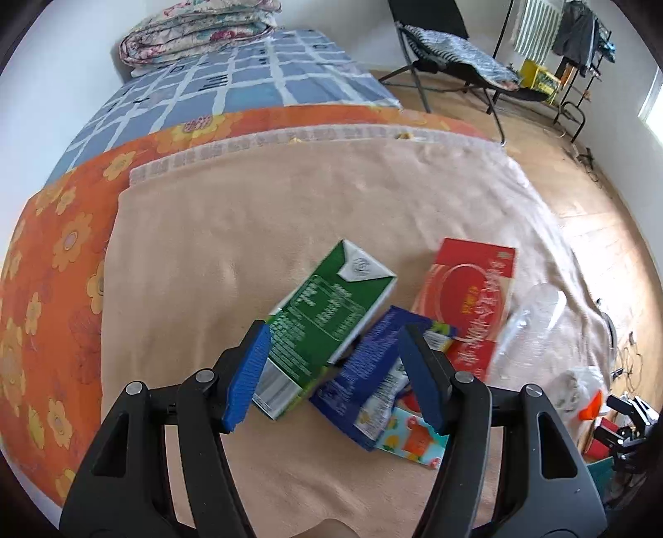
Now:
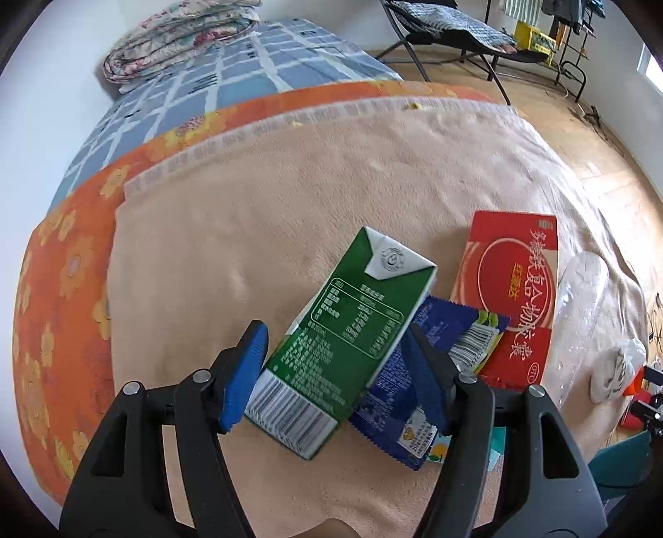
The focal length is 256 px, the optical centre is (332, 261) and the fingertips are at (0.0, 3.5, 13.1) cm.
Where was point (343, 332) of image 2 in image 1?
[315, 318]
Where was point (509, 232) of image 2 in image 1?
[471, 259]
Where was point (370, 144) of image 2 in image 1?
[359, 167]
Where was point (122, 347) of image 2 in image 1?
[113, 322]
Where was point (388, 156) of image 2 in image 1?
[373, 180]
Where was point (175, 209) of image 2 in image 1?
[178, 202]
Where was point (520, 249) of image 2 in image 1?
[478, 274]
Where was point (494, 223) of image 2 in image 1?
[459, 250]
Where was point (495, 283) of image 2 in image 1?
[452, 300]
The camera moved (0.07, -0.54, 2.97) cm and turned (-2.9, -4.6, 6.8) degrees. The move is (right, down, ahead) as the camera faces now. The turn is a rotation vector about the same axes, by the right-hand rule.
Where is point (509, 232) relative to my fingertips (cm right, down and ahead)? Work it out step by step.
In image 1: (471, 259)
Lens distortion: too large to triangulate
Depth by eye ~ 15.7 cm
Right of the camera ~ 13.3 cm
Down from the camera ~ -2.1 cm
From the fingertips = (right, down, depth) - fingertips = (13.3, -2.1, 15.7) - (0.0, 3.5, 13.1) = (13.3, -5.6, 2.6) cm
Between the fingers? no
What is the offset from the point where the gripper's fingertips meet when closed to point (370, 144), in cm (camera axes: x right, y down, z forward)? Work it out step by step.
In image 1: (359, 167)
Lens distortion: small
Without the rotation = (359, 167) rotated by (2.9, 4.6, -6.8) degrees = (368, 147)
Parallax in y = 147 - 144 = 3 px, too small to triangulate
Depth by eye ~ 25.2 cm
Right of the camera ~ 4.1 cm
Down from the camera ~ -12.5 cm
From the fingertips = (right, down, depth) - fingertips = (4.1, -12.5, 25.2) - (0.0, 3.5, 13.1) = (4.1, -16.0, 12.1) cm
Between the fingers? no
